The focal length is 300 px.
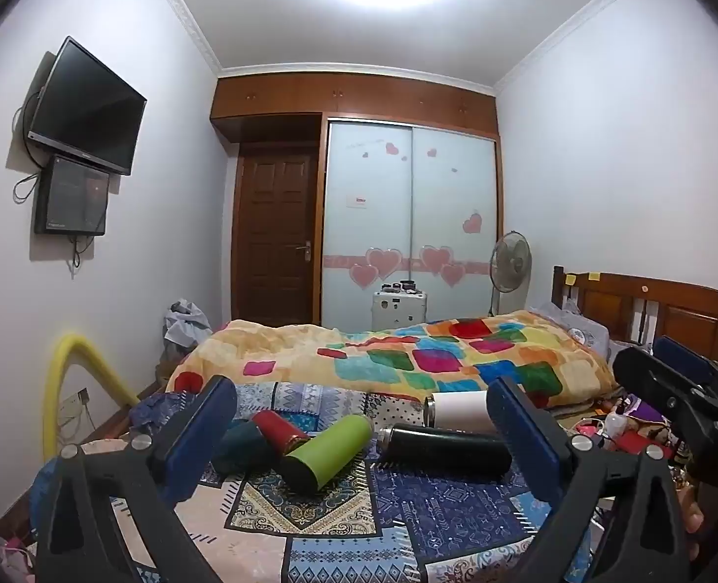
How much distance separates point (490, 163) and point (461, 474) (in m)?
2.597

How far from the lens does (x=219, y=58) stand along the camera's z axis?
1803 mm

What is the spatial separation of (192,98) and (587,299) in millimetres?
2967

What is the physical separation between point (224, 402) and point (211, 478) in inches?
14.57

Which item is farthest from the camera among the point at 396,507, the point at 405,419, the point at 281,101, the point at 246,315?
the point at 246,315

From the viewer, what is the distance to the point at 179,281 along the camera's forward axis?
1926 mm

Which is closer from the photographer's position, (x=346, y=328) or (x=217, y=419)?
(x=217, y=419)

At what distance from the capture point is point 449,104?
2.227 metres

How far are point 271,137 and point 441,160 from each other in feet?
5.378

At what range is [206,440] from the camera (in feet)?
0.266

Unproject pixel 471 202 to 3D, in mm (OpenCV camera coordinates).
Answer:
(944, -746, 2351)

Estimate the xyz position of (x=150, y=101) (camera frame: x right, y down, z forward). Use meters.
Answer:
(-1.229, -1.115, 1.198)

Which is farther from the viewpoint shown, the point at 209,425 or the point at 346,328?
the point at 346,328

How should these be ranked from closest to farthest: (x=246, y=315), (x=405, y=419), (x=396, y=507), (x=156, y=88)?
1. (x=396, y=507)
2. (x=405, y=419)
3. (x=156, y=88)
4. (x=246, y=315)

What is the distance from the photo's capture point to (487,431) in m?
0.464

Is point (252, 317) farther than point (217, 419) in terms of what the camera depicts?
Yes

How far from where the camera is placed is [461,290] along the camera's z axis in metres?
2.409

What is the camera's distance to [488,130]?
2.280 meters

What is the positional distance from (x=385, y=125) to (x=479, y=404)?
2372 millimetres

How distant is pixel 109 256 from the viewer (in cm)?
111.7

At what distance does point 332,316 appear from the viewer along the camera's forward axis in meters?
2.387

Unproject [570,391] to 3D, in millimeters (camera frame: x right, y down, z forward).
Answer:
(719, 342, 810)

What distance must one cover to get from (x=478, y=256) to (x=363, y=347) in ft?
5.699
